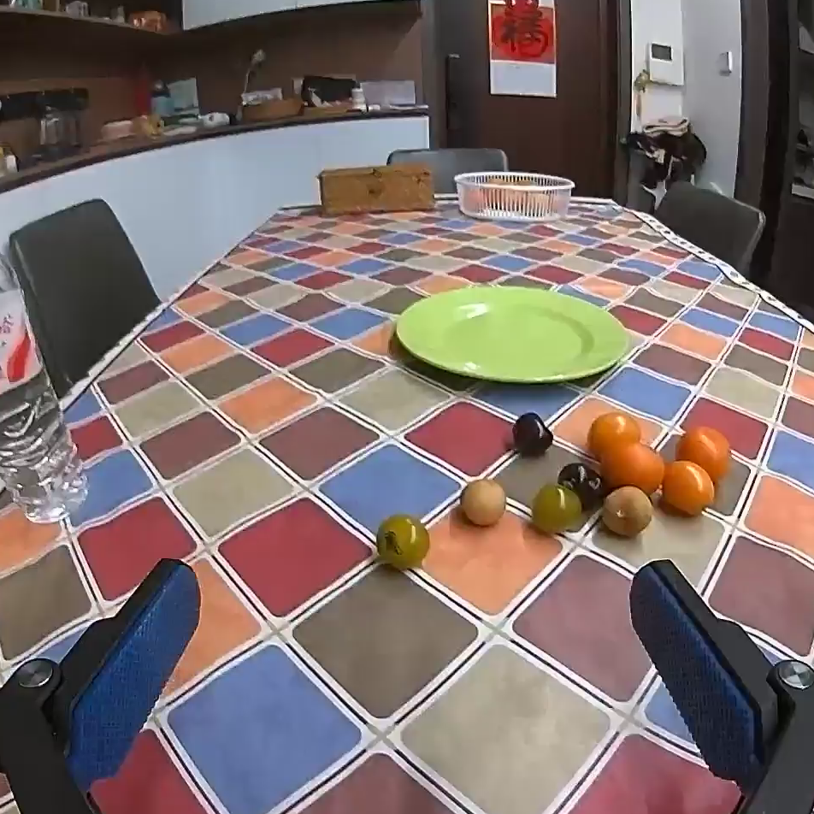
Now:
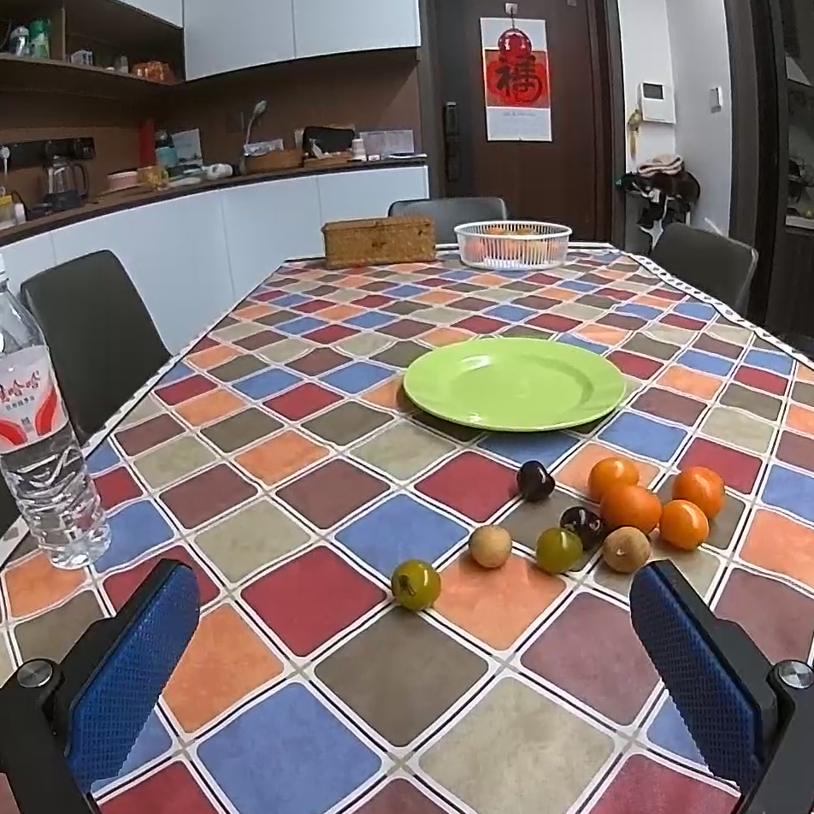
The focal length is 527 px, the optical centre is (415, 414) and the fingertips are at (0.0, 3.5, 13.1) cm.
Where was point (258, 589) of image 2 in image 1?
[237, 544]
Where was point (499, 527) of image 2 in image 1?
[493, 482]
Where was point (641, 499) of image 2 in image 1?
[644, 458]
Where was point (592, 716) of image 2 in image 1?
[587, 690]
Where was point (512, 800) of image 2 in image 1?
[500, 780]
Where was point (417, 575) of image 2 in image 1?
[405, 532]
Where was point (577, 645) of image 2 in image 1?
[573, 612]
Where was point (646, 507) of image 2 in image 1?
[649, 466]
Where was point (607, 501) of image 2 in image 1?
[608, 459]
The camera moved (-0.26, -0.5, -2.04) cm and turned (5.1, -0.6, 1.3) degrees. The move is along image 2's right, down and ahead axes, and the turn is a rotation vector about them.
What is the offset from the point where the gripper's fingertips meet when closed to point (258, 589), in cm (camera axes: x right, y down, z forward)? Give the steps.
Match in image 1: (237, 544)
Lens distortion: significant, but it mostly cancels in the depth
Corrected for the turn = (237, 544) rotated by (-5.1, 0.6, -1.3) degrees = (242, 599)
Parallax in x = 242 − 258 = -16 px
Pixels from centre = 242 − 415 = -173 px
Depth = (focal length × move right − pixels from centre × move ahead) / parallax = (527 × (-0.26) − (-173) × (-2.04)) / (-16) = (-137.02 − 352.92) / (-16) = -489.94 / (-16) = 30.6 cm
Right of the camera ≈ -9.8 cm
Down from the camera ≈ 11.0 cm
Offset = (right, down, depth) − fingertips = (-9.8, 11.0, 30.6) − (0.0, 3.5, 13.1) = (-9.8, 7.5, 17.5) cm
Is that point where the fingertips would close? no
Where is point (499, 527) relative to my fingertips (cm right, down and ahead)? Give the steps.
Match in image 1: (493, 482)
Lens distortion: small
Corrected for the turn = (493, 482) rotated by (-5.1, 0.6, -1.3) degrees = (502, 529)
Parallax in x = 502 − 499 = 3 px, too small to triangulate
Depth ≈ 31.3 cm
Right of the camera ≈ 5.2 cm
Down from the camera ≈ 6.9 cm
Offset = (right, down, depth) − fingertips = (5.2, 6.9, 31.3) − (0.0, 3.5, 13.1) = (5.2, 3.4, 18.2) cm
Is that point where the fingertips would close? no
